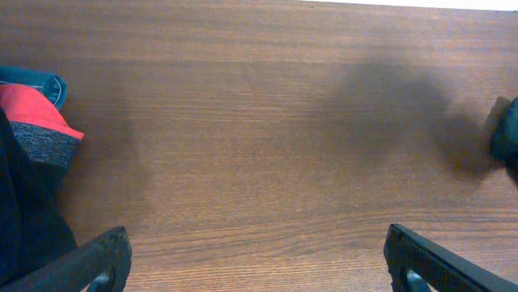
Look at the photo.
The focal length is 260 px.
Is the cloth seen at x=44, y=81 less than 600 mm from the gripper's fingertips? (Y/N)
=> Y
